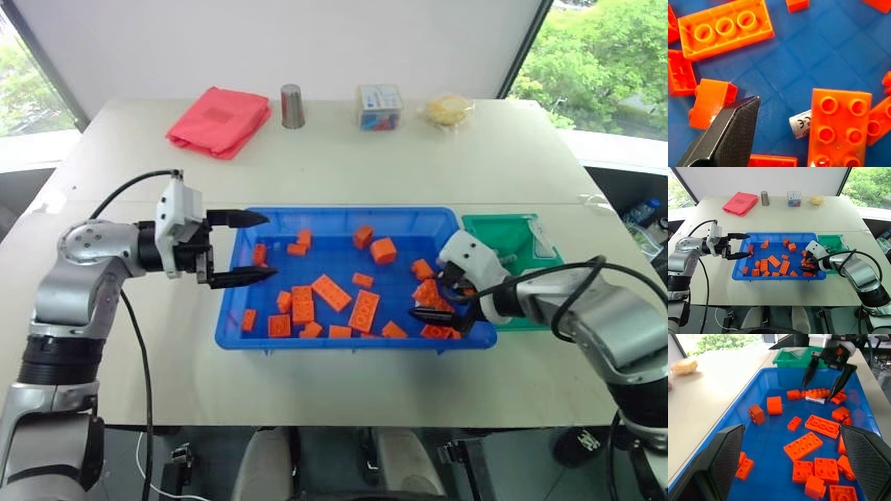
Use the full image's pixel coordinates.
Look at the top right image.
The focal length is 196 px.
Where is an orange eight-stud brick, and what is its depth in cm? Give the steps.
Pixel: (838, 143)
Opposite edges: (808, 143), (865, 148)
Size in the image = √((865 - 808)² + (148 - 143)²) = 57 px
Real size ≈ 2.9 cm
Distance from the camera = focal length · real size / size in the image = 196 · 2.9 / 57 = 10.0 cm
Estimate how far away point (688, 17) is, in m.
0.132
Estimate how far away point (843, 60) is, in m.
0.137
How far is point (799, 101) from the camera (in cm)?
13.2
